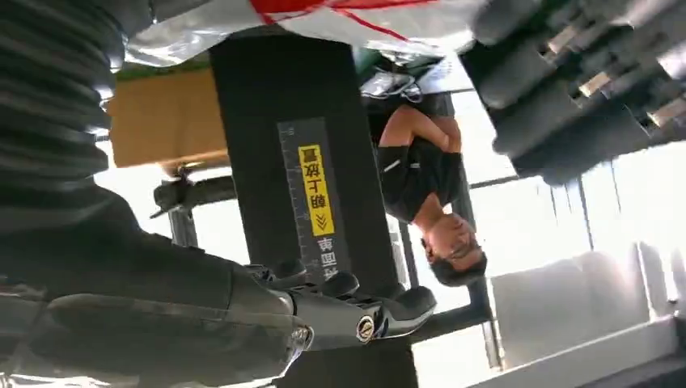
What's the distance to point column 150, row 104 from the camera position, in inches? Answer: 17.7 in
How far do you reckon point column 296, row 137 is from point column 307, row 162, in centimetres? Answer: 2.7 cm
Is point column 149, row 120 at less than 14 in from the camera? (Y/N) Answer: N
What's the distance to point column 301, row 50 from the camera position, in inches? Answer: 13.6 in
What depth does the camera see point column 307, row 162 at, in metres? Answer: 0.346 m
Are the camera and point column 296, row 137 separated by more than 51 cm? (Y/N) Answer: N
